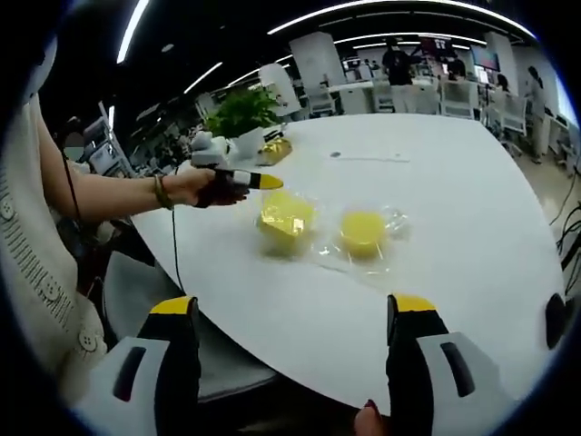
Query: which is nearer, the point at (361, 134) or the worktop near (454, 182)
Reply in plain English.
Result: The worktop near (454, 182).
Query: How far does the point at (302, 213) lie from the point of view of this shot? A rough figure will do. Reply in plain English.
Result: 39 cm.
Query: Give me the range from the camera to the point at (250, 342). A rough figure will do. Reply in plain English.
Result: 24 cm, roughly.
Query: Say how far the worktop near (454, 182) is from the point at (361, 134). A rough figure will do. Reply in plain English.
Result: 47 cm
Query: What is the depth value of the point at (431, 103)? A rough figure will do. Reply in plain English.
Result: Its depth is about 195 cm.
Query: which one is more distant the point at (182, 138) or the point at (352, 198)
Reply in plain English.
Result: The point at (182, 138) is further away.
Query: If you measured straight from the point at (143, 299) to the point at (302, 213) with a ruler, what would you get? A rough figure will do. Reply in plain English.
Result: Estimated: 39 cm.
Query: Please verify whether the lens is less than 12 cm from the point at (143, 299). Return a boolean.
Result: false
